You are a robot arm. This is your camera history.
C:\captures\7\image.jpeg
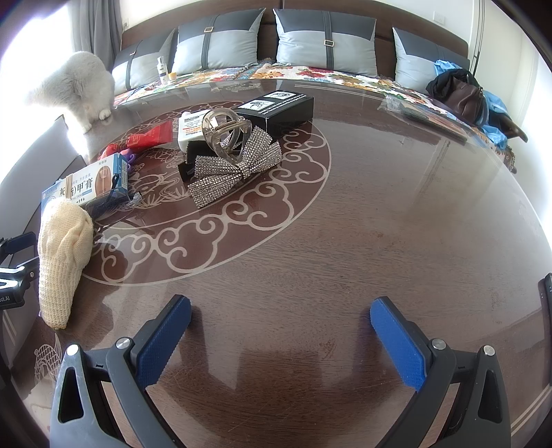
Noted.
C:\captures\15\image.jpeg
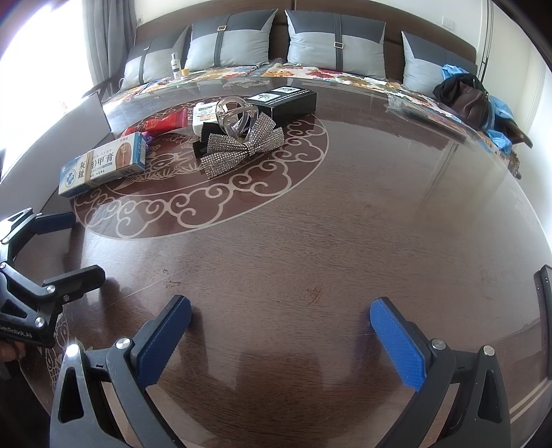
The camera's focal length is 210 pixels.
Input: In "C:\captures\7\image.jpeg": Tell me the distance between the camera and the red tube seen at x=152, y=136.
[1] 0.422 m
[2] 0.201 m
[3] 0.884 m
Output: 2
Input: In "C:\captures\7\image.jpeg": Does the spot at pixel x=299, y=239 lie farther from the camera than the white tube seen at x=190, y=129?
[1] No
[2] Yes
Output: 1
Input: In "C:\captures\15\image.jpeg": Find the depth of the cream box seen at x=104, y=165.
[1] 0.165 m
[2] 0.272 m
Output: 1
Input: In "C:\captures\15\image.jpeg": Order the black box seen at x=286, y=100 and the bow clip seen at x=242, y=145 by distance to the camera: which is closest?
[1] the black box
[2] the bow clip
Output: 2
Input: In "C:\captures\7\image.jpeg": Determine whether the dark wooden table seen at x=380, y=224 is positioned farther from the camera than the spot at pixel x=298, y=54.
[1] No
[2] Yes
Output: 1
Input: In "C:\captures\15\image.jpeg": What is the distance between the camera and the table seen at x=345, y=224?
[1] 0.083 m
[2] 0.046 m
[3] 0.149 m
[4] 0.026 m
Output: 3
